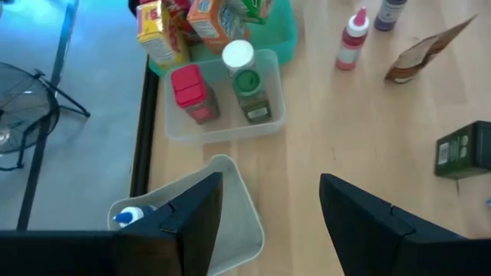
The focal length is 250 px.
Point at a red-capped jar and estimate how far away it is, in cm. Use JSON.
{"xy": [195, 96], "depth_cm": 36.9}
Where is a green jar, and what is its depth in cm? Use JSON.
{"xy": [248, 84], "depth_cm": 33.2}
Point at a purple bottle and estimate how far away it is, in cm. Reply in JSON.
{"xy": [387, 14], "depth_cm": 40.3}
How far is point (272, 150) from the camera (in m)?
0.41
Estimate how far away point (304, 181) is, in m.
0.39
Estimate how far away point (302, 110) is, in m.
0.42
